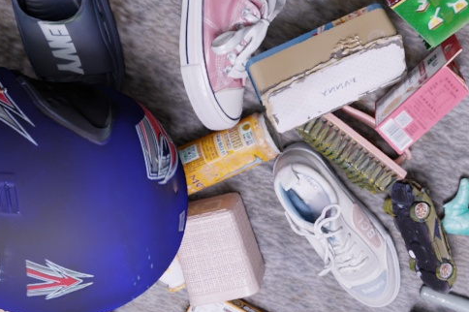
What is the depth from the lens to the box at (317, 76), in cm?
98.7
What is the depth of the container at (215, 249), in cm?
110.0
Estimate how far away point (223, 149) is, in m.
1.04
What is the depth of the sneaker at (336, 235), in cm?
108.7
